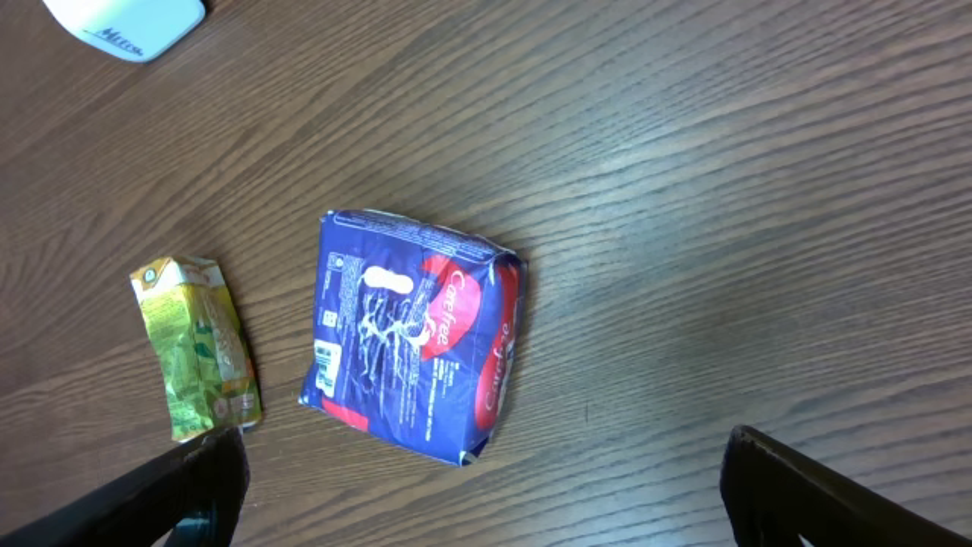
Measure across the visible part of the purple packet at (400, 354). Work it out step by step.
Actual span ≈ 12.5 cm
Endpoints: (380, 436), (433, 226)
Apparent span = √((433 − 380)² + (436 − 226)²) = 217 px
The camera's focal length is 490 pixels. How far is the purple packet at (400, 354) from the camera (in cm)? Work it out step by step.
Depth = focal length × actual span / apparent span = 490 × 12.5 / 217 = 28.2 cm
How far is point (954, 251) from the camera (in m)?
0.24
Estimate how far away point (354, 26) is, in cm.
34.0
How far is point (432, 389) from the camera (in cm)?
27.2
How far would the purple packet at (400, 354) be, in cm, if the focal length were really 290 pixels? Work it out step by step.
Depth = focal length × actual span / apparent span = 290 × 12.5 / 217 = 16.7 cm
